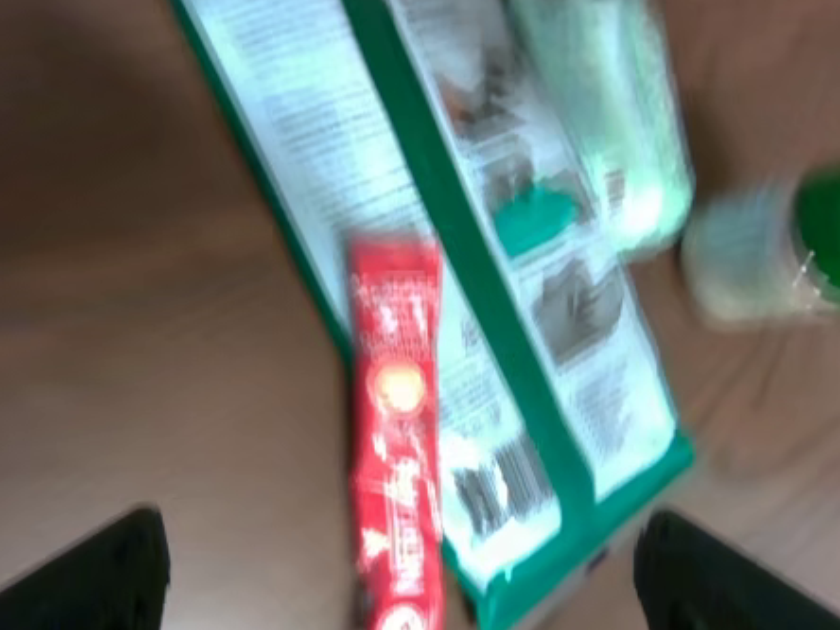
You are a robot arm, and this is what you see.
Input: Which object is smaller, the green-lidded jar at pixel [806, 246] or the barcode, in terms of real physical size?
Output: The barcode.
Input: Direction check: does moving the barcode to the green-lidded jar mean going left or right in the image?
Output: Right.
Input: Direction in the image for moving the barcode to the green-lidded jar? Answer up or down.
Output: Up.
